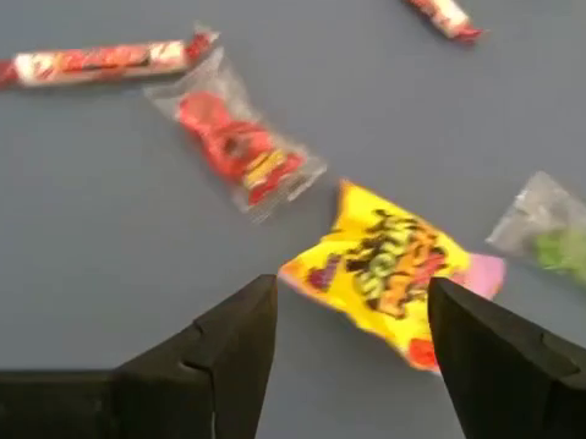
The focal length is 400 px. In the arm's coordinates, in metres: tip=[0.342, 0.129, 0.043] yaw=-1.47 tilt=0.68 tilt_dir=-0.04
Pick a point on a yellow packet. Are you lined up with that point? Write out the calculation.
Yellow packet: at (370, 267)
Going straight down, the gripper lands at: (343, 300)
Gap right in the image ≈ 0.009 m
Gap up in the image ≈ 0.012 m
Image right, in the arm's axes = (cos(yaw), sin(yaw)) = (cos(-1.47), sin(-1.47)) = (0.101, -0.995)
Image up, in the arm's axes = (-sin(yaw), cos(yaw)) = (0.995, 0.101)
Move = gap right × image right + gap up × image up = 0.009 × (0.101, -0.995) + 0.012 × (0.995, 0.101) = (0.013, -0.008) m
Goal = tip + move = (0.342, 0.129) + (0.013, -0.008) = (0.355, 0.121) m
Distance to move = √(0.013² + (-0.008)²) = 0.015 m
Lined up (within 0.02 m)? 0.015 < 0.02, so yes
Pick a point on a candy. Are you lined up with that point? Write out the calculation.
Candy: at (51, 67)
Going straight down, the gripper lands at: (343, 300)
Gap right in the image ≈ -0.113 m
Gap up in the image ≈ 0.089 m
Image right, in the arm's axes = (cos(yaw), sin(yaw)) = (cos(-1.47), sin(-1.47)) = (0.101, -0.995)
Image up, in the arm's axes = (-sin(yaw), cos(yaw)) = (0.995, 0.101)
Move = gap right × image right + gap up × image up = -0.113 × (0.101, -0.995) + 0.089 × (0.995, 0.101) = (0.077, 0.121) m
Goal = tip + move = (0.342, 0.129) + (0.077, 0.121) = (0.419, 0.250) m
Distance to move = √(0.077² + 0.121²) = 0.143 m
Lined up (within 0.02 m)? 0.143 ≥ 0.02, so no
